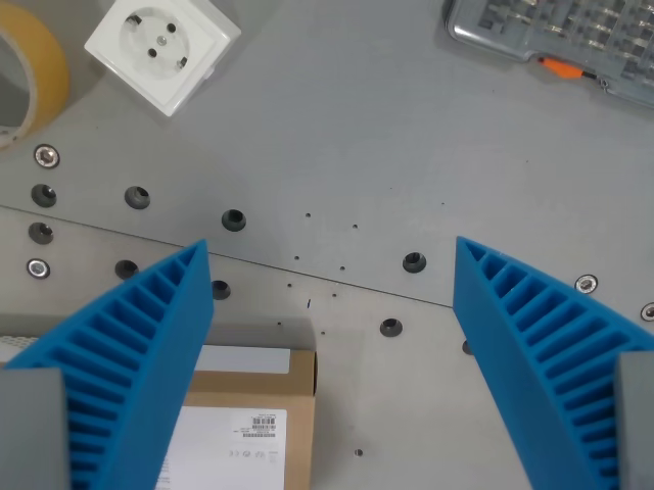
In terms of distance from the camera, does the white socket at (161, 46) exceed the spot at (354, 160)? (Y/N)
N
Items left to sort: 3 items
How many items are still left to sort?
There are 3 items left to sort.
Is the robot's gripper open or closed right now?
The gripper is open, with its two blue fingers spread apart.
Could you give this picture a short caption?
Blue gripper fingers over a cluttered grey table
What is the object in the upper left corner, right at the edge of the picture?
It is a roll of yellowish tape, partly cut off by the edge.
